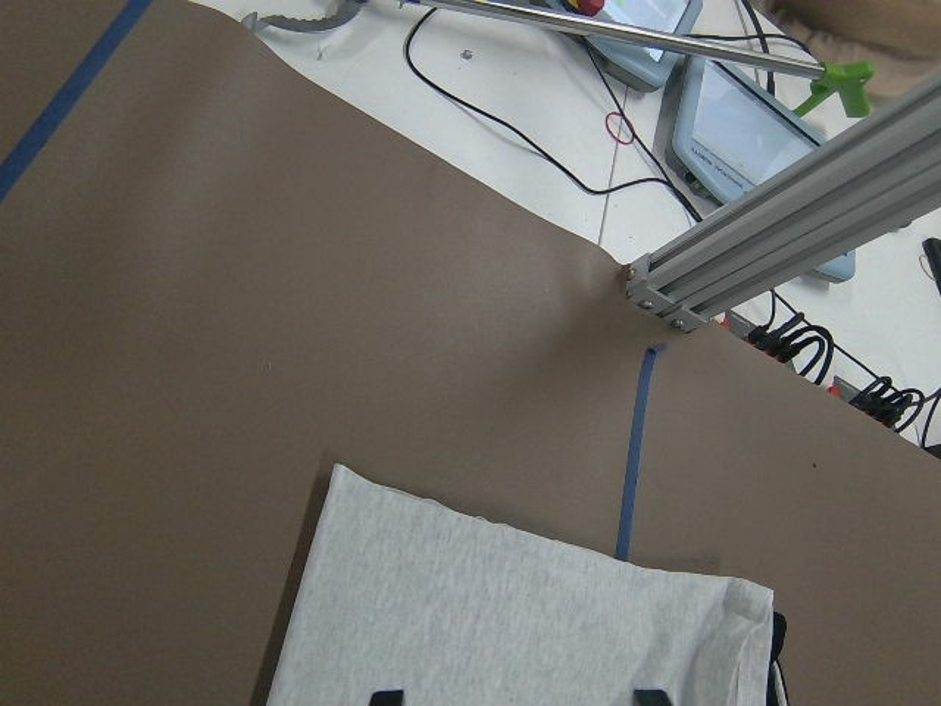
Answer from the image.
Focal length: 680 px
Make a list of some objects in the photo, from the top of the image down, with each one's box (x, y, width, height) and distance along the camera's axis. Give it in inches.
green plastic clamp: [794, 62, 81, 56]; 34.2 in
metal rod: [628, 76, 313, 255]; 14.3 in
light gray cloth: [268, 466, 504, 240]; 14.2 in

